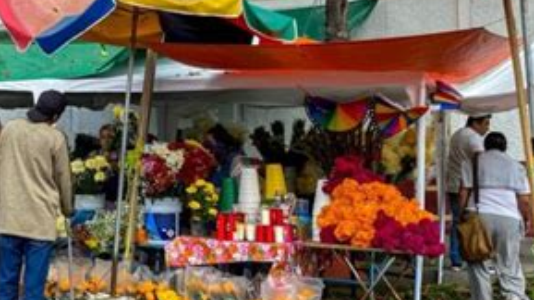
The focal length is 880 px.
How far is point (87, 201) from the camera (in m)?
7.41
